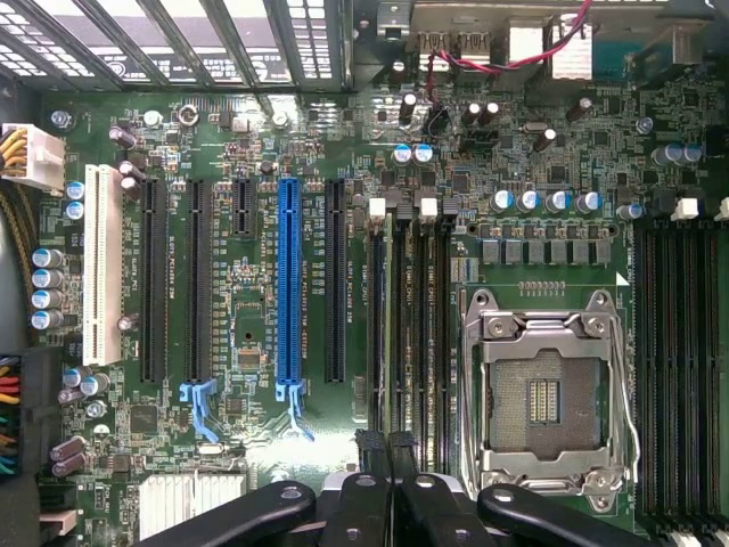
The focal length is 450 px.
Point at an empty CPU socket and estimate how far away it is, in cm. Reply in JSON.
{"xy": [546, 393], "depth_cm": 20.7}
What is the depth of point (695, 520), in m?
0.204
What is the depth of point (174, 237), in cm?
20.6
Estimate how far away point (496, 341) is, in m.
0.203
